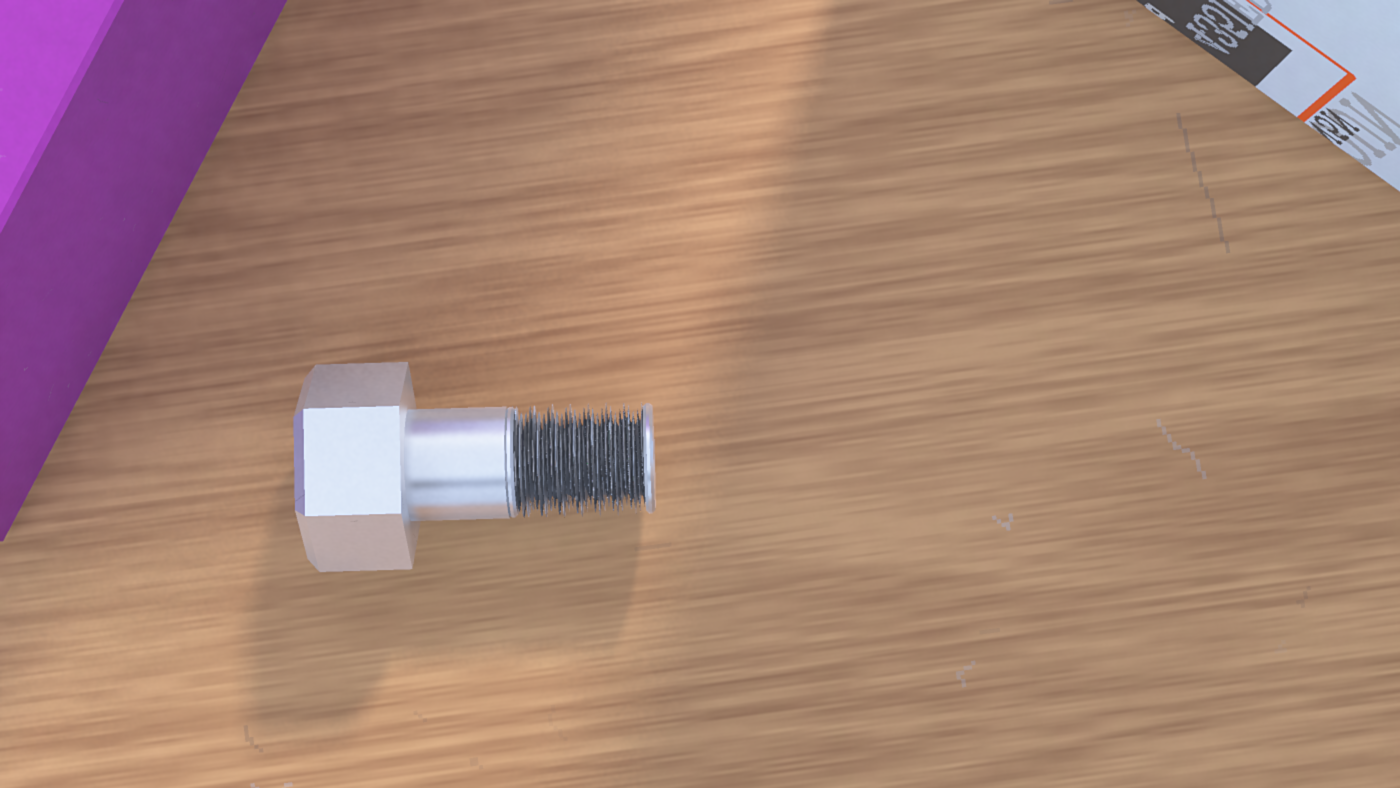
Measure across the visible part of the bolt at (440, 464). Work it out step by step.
True size ~ 4.9 cm
Edges: (294, 469), (654, 458)
Apparent size = sqrt((654 - 294)**2 + (469 - 458)**2) = 360 px
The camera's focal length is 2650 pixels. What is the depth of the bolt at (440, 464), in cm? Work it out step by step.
Depth = focal length * true size / apparent size = 2650 * 4.9 / 360 = 36.1 cm
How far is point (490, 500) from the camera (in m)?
0.362
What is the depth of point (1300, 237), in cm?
38.4
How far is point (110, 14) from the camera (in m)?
0.315
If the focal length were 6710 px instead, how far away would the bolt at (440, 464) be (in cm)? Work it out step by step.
Depth = focal length * true size / apparent size = 6710 * 4.9 / 360 = 91.3 cm
